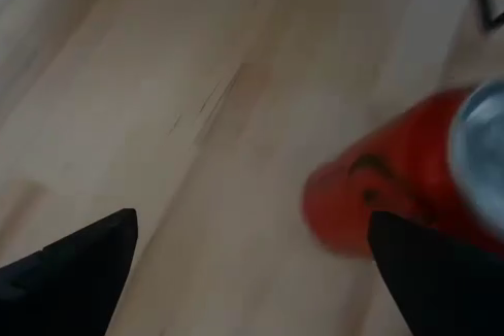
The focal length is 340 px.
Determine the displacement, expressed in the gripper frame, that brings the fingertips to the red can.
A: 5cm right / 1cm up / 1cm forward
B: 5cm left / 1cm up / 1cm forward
A
